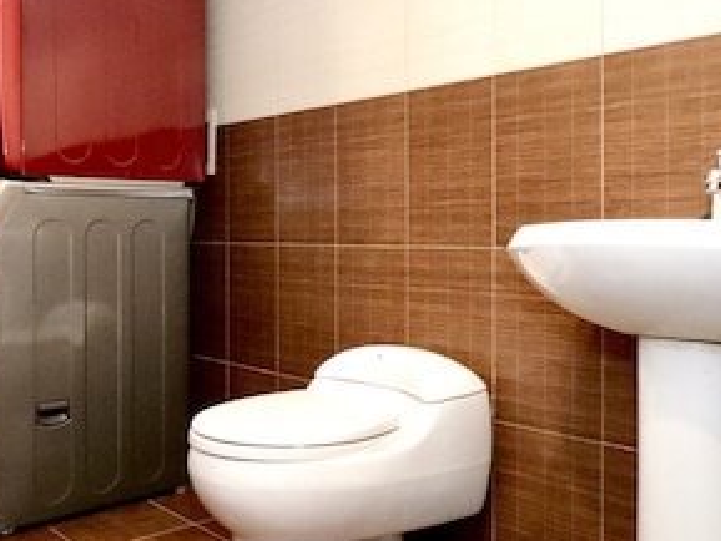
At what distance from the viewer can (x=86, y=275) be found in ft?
6.98

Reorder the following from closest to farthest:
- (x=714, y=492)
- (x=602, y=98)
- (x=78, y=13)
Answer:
(x=714, y=492), (x=602, y=98), (x=78, y=13)

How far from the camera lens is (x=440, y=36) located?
197cm

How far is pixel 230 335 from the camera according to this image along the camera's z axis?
2552mm

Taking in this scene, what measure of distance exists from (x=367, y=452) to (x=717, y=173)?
830 millimetres

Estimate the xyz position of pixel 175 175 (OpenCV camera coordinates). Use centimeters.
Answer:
(-60, -31, 241)

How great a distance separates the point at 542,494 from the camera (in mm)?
1858

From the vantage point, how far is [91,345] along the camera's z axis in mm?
2155

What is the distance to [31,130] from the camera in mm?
1966

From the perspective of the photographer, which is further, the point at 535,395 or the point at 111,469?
the point at 111,469

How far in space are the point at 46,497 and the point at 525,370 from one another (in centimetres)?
134

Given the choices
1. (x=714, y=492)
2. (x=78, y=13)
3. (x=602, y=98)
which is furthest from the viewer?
(x=78, y=13)

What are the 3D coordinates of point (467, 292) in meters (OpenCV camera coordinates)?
(0.24, 0.05, 1.94)

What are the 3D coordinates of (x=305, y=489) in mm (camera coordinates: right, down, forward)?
(-118, 438, 1547)

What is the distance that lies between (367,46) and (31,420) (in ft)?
4.59

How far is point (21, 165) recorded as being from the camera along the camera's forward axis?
76.7 inches

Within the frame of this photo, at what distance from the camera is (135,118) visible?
7.42 ft

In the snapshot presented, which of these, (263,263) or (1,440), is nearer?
(1,440)

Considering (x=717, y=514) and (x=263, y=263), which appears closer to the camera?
(x=717, y=514)

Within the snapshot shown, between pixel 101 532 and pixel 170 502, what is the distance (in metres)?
0.30

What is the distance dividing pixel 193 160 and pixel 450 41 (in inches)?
37.1

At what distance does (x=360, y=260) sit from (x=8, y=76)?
43.1 inches

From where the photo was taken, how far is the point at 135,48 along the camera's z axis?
226cm
